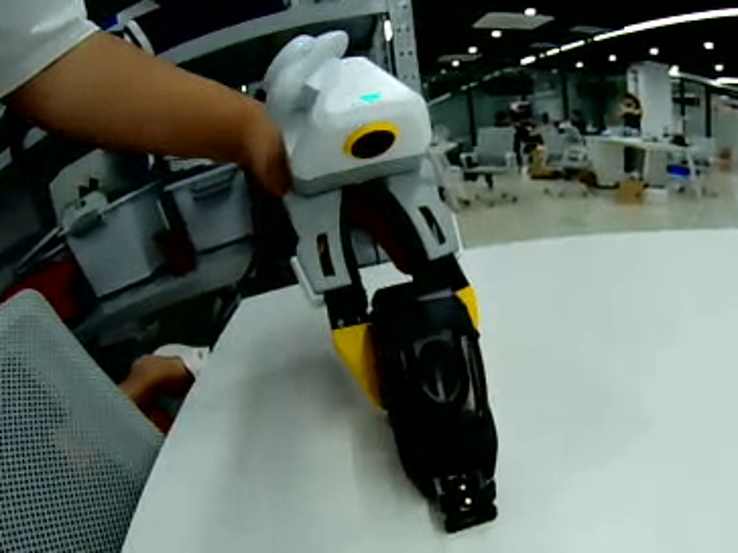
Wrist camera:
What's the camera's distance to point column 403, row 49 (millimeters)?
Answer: 863
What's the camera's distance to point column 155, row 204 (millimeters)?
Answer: 1243
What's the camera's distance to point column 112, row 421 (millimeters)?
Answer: 267
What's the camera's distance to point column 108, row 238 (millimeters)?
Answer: 1194
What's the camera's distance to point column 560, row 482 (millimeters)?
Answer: 175
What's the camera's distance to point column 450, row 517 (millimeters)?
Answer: 164
